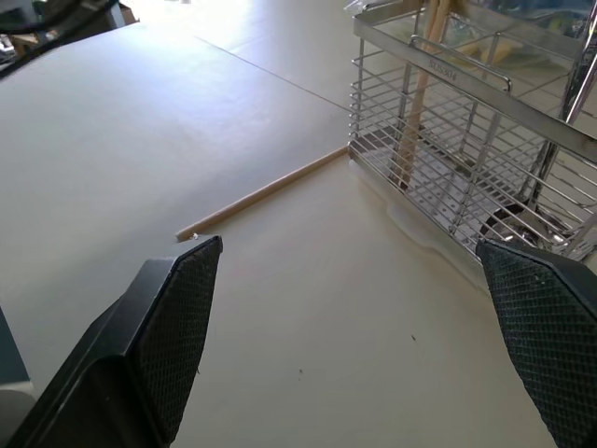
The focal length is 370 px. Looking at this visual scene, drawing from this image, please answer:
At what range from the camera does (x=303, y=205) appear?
0.34m

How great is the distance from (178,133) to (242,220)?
0.18 metres

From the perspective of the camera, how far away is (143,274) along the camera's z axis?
73 millimetres

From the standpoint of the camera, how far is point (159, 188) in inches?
14.64

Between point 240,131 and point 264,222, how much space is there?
157 mm

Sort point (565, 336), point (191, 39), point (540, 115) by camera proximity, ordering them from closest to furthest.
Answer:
point (565, 336) → point (540, 115) → point (191, 39)

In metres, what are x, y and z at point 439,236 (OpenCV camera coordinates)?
(0.119, 0.010, 0.299)

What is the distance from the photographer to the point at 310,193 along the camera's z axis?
1.160ft

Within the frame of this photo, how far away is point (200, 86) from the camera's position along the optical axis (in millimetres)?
526

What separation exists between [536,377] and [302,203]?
10.95 inches

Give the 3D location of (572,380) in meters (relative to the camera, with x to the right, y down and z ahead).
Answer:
(0.050, 0.028, 0.065)

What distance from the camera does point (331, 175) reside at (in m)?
0.37

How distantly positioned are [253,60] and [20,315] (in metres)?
0.46

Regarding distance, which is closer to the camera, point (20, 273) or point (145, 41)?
point (20, 273)

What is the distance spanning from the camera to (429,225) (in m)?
0.31

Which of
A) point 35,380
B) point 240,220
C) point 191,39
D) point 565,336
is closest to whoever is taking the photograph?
point 565,336

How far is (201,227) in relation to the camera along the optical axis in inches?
12.79

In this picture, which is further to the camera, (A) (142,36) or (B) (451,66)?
(A) (142,36)

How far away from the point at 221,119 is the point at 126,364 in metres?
0.43

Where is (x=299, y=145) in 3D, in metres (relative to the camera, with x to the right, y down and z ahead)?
(0.007, -0.087, 0.409)

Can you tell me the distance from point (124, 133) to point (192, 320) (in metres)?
0.43

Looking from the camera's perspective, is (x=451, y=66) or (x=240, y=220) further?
(x=240, y=220)

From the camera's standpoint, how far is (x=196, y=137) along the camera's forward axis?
0.43m
